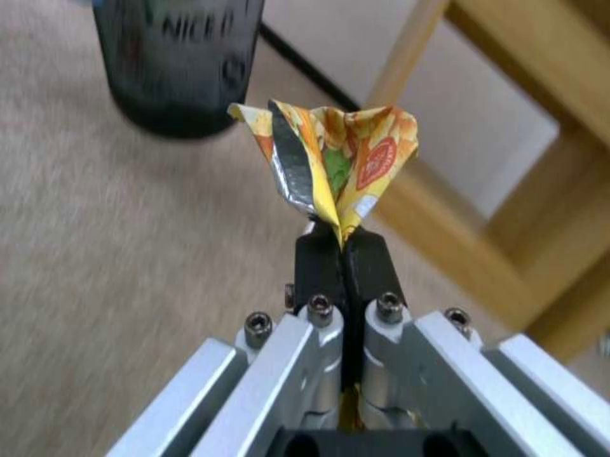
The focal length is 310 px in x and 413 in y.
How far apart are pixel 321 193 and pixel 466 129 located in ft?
4.633

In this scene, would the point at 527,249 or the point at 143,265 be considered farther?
the point at 527,249

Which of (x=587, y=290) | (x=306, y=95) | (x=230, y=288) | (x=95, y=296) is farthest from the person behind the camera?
(x=306, y=95)

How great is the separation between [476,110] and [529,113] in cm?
19.5

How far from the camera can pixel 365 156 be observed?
0.137m

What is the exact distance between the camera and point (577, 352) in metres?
0.837

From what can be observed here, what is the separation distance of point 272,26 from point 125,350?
49.06 inches

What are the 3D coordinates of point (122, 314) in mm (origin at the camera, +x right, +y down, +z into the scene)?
(-179, 64, 302)

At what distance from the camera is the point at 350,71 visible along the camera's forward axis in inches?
52.35

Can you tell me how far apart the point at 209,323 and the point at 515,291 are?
852 millimetres

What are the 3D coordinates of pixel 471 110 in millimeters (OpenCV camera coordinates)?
(699, -370, 1288)

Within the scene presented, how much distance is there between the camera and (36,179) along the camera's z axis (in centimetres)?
34.1

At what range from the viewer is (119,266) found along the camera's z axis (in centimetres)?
32.9

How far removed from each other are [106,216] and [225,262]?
143 mm

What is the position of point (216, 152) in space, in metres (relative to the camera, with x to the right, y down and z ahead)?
(-0.155, -0.099, 0.542)

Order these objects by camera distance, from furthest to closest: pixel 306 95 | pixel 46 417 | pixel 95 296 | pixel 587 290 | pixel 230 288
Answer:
pixel 306 95 → pixel 587 290 → pixel 230 288 → pixel 95 296 → pixel 46 417

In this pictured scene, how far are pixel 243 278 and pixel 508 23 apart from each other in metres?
0.682

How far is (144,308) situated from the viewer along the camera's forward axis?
0.316 metres

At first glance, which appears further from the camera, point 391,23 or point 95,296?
point 391,23

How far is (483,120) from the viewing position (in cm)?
129.4

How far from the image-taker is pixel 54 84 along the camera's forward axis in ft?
1.469

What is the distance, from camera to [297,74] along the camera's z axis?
1138 millimetres

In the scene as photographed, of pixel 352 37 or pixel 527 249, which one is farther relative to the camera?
pixel 352 37
